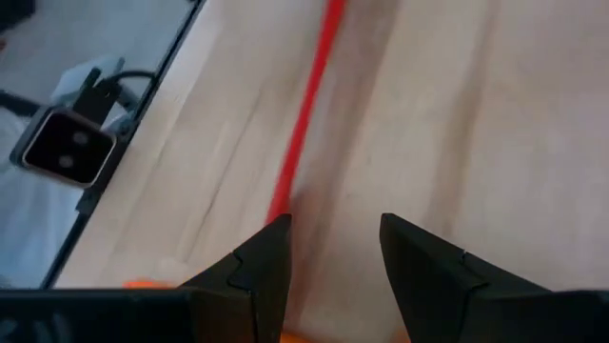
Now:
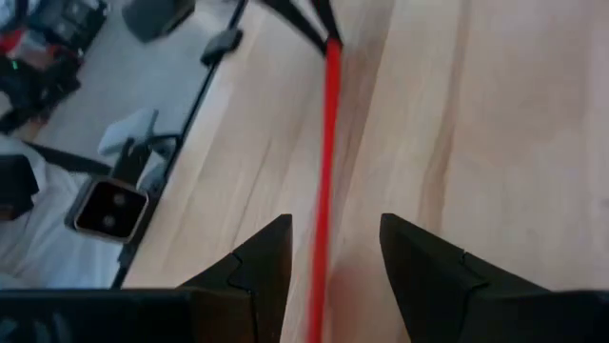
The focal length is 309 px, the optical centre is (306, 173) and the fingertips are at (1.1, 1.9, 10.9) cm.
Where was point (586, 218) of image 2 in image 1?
out of view
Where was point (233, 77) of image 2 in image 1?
[221, 16]
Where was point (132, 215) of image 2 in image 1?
[96, 159]
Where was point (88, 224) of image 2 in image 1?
[41, 162]
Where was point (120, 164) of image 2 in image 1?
[82, 95]
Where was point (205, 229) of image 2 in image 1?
[181, 180]
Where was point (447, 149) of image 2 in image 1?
[474, 103]
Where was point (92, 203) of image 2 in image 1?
[46, 138]
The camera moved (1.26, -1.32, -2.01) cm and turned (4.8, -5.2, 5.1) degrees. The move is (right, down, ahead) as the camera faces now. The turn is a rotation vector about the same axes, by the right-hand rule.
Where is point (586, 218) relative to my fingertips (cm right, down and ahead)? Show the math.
In image 1: out of view, so can't triangulate
Depth by eye ≈ 10.1 cm
Right of the camera ≈ 9.3 cm
Down from the camera ≈ 1.5 cm
Offset = (right, down, depth) − fingertips = (9.3, 1.5, 10.1) − (1.1, 1.9, 10.9) = (8.2, -0.4, -0.8) cm
Between the fingers? no
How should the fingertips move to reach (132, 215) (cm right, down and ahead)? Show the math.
In image 1: (96, 159)
Lens distortion: small
Without the rotation = (96, 159) rotated by (-4.8, 5.2, -5.1) degrees = (135, 201)
Shift in y = 201 − 215 = -14 px
Pixels from centre = 201 − 173 = 28 px
Depth = (focal length × move down − pixels from centre × move ahead) / shift = (309 × (-1.32) − 28 × (-2.01)) / (-14) = (-407.88 − (-56.28)) / (-14) = -351.6 / (-14) = 25.1 cm
Right of the camera = (x − centre x) × depth / focal length = (132 − 306) × 25.1 / 309 = -14.1 cm
Down from the camera = (y − centre y) × depth / focal length = (215 − 173) × 25.1 / 309 = 3.4 cm
Offset = (right, down, depth) − fingertips = (-14.1, 3.4, 25.1) − (1.1, 1.9, 10.9) = (-15.2, 1.5, 14.2) cm
Between the fingers? no
